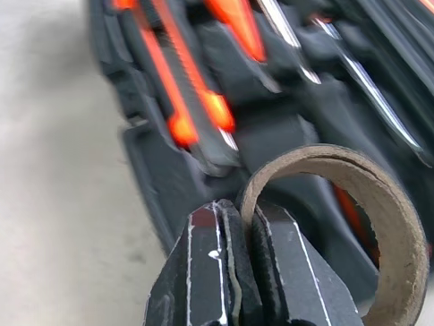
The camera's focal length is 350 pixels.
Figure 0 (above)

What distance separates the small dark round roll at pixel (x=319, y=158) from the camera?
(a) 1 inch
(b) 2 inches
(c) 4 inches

(c)

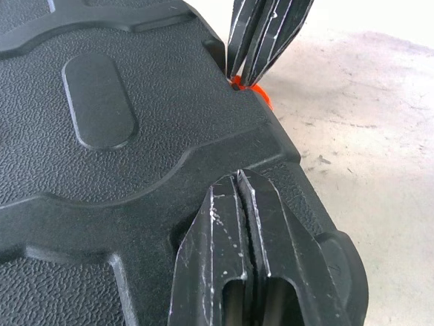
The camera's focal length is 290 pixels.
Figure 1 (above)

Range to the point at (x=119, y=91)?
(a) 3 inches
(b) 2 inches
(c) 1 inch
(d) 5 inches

(d)

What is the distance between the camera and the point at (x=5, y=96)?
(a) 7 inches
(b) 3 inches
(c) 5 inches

(c)

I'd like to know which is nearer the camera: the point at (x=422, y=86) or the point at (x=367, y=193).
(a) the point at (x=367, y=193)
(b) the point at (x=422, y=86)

(a)

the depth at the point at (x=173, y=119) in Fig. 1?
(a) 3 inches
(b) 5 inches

(b)

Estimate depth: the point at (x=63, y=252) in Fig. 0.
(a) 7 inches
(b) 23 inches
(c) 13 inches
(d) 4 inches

(a)

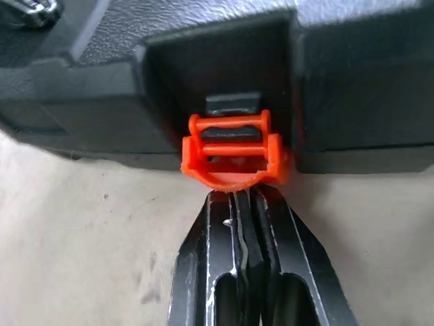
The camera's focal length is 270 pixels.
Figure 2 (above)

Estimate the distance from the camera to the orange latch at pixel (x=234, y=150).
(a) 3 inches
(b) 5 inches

(a)

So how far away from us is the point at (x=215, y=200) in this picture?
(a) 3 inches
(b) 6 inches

(a)

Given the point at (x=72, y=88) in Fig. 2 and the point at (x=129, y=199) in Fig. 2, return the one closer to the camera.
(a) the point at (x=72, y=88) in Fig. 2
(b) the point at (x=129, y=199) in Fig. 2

(a)

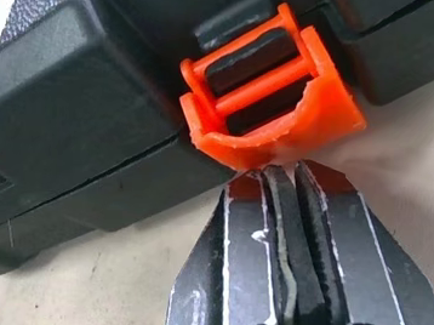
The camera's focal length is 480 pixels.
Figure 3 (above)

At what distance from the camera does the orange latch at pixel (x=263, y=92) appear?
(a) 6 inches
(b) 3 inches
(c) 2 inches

(b)

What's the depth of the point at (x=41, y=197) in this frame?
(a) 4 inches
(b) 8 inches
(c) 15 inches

(a)

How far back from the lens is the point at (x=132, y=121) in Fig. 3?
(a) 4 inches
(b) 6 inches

(a)

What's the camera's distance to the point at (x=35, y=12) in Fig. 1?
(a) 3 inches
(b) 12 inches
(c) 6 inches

(c)

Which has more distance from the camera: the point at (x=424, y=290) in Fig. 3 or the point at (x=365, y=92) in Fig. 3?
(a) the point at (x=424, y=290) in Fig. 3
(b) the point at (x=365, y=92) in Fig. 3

(b)

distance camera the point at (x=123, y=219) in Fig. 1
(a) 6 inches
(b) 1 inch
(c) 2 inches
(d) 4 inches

(d)

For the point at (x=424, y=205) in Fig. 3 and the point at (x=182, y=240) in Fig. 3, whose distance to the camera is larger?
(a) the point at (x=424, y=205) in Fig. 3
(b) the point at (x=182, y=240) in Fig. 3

(b)

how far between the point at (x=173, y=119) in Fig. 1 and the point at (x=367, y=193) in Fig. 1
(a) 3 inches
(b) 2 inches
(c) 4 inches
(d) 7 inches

(c)

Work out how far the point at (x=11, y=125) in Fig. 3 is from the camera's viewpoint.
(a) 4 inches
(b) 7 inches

(a)

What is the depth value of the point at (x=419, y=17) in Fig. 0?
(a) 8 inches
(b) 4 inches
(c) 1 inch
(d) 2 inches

(a)

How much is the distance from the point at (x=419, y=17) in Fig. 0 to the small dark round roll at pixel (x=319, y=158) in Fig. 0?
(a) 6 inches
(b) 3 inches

(a)

